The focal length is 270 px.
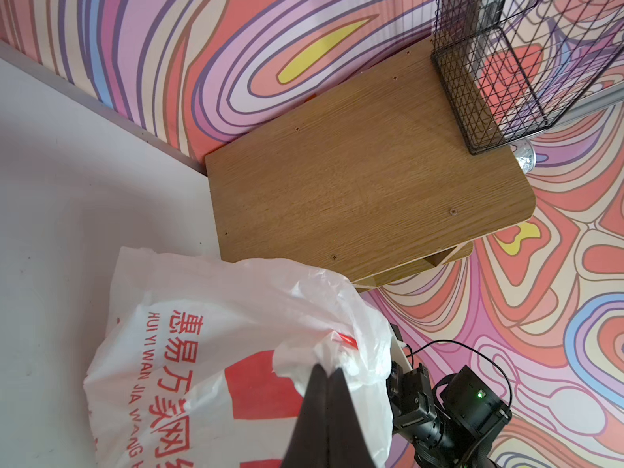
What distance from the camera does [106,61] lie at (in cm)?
29.3

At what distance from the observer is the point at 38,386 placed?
0.185 m

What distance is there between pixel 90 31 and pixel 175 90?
0.090 meters

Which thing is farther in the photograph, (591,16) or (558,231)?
(558,231)

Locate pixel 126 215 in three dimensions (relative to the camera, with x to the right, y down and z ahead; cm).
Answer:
(-19.3, -1.9, 28.7)

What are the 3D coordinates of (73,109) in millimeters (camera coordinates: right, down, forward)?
(-235, -116, 273)

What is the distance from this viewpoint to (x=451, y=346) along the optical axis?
62.9 centimetres

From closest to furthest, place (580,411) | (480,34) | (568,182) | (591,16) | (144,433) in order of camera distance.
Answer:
1. (144,433)
2. (480,34)
3. (591,16)
4. (580,411)
5. (568,182)

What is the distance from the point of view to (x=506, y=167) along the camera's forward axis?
0.961 ft

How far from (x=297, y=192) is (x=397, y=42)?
24.9 centimetres

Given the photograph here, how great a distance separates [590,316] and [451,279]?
27.9 cm

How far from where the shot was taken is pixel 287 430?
11.9 cm

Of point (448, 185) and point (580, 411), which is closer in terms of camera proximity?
point (448, 185)

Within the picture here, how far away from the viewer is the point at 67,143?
0.257 metres

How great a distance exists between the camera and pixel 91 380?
17.7 cm

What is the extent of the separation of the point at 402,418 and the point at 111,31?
19.67 inches

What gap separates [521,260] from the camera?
2.011ft

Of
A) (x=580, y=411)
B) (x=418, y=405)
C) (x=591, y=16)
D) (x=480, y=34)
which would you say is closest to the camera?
(x=418, y=405)

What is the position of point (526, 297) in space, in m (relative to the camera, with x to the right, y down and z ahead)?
(0.502, 0.138, 0.595)

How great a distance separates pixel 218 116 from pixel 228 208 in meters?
0.128

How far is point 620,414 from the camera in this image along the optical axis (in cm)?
50.3

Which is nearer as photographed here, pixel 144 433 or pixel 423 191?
pixel 144 433

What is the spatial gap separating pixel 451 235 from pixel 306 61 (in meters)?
0.287
